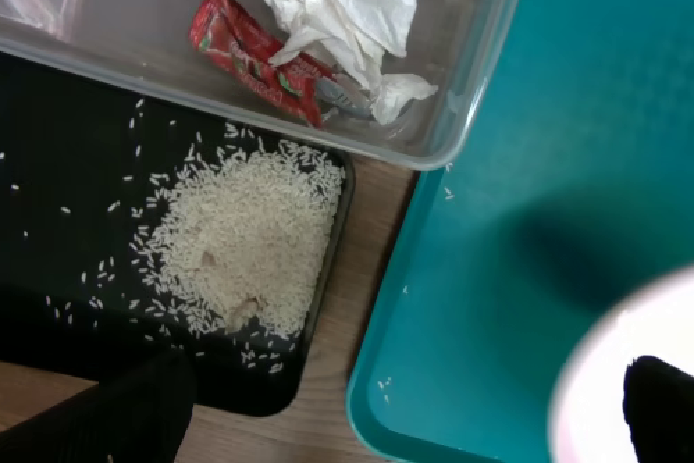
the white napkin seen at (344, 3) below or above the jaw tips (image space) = Above
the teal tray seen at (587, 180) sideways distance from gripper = 126 mm right
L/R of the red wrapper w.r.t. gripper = Left
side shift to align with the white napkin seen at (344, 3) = 39 mm left
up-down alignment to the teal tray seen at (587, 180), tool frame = 50 mm down
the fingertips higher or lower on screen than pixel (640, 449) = Higher
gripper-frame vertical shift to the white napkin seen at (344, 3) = 67 mm up
